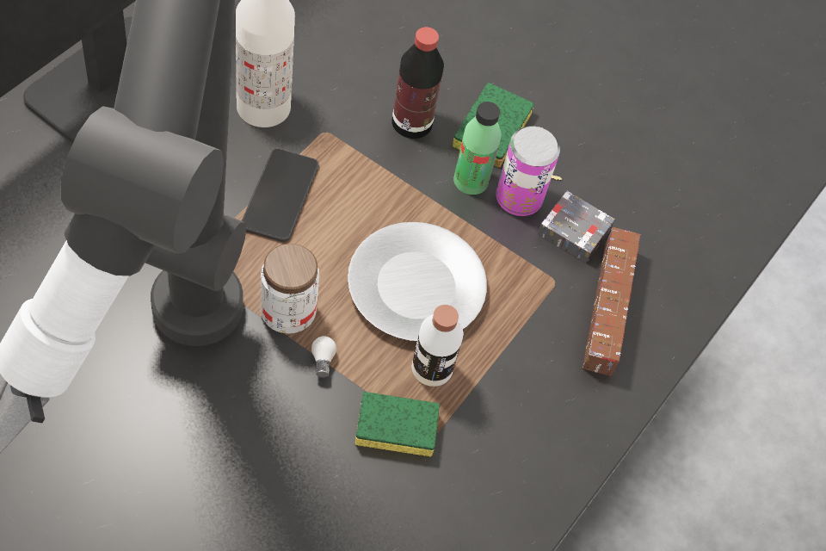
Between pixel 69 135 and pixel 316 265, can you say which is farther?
pixel 69 135

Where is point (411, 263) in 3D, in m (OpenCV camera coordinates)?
(-0.002, -0.016, 1.701)

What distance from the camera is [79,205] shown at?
0.978 m

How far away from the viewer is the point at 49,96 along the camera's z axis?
1.773 meters

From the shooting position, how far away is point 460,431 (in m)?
1.584

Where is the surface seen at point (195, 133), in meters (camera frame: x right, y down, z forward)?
(-0.171, -0.112, 1.016)

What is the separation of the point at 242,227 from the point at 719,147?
2.466 ft

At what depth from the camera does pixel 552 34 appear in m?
1.952

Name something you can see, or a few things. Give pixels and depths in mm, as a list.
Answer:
- can (527, 170): 1675 mm
- bottle (437, 346): 1532 mm

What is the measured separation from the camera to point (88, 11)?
1632 millimetres

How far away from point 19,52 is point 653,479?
1360 millimetres

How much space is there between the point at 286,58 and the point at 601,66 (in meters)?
0.503

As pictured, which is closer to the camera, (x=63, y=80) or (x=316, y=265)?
(x=316, y=265)

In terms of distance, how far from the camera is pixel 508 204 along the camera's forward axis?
1747 millimetres

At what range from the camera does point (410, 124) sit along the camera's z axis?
1.790 meters

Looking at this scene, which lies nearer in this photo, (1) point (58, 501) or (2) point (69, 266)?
(2) point (69, 266)

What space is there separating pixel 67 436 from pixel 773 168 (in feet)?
3.432

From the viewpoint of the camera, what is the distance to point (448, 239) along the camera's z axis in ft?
5.626
